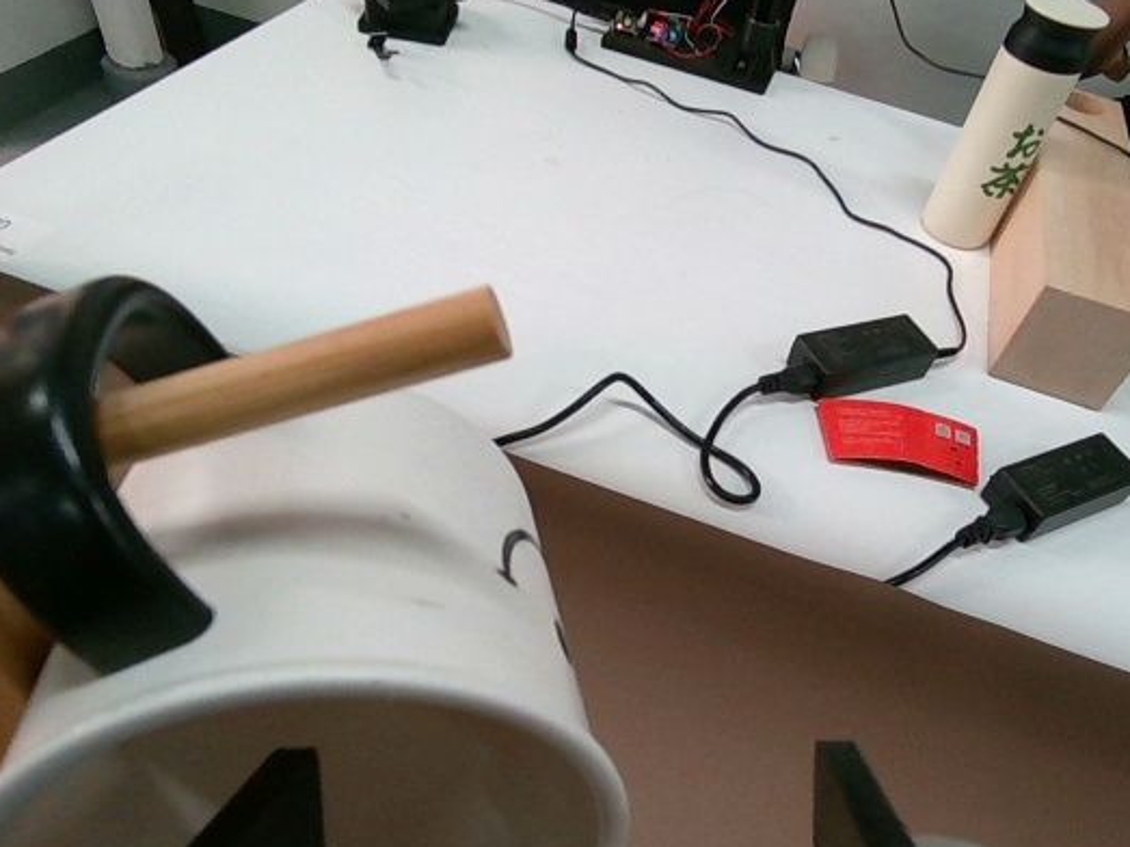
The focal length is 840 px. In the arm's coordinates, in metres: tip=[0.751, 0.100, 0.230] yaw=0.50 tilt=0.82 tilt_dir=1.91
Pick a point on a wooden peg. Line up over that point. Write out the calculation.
Wooden peg: at (314, 368)
Going straight down, the gripper lands at: (572, 764)
Offset right in the picture ≈ -0.043 m
Offset up in the picture ≈ 0.015 m
Picture right, in the arm's axes = (cos(yaw), sin(yaw)) = (cos(0.50), sin(0.50)) = (0.878, 0.479)
Picture up, in the arm's axes = (-sin(yaw), cos(yaw)) = (-0.479, 0.878)
Move = offset right × picture right + offset up × picture up = -0.043 × (0.878, 0.479) + 0.015 × (-0.479, 0.878) = (-0.045, -0.007) m
New position = tip + move = (0.751, 0.100) + (-0.045, -0.007) = (0.706, 0.093) m
Distance to move = √((-0.045)² + (-0.007)²) = 0.046 m
Lined up to begin with (within 0.02 m)? 0.046 ≥ 0.02, so no
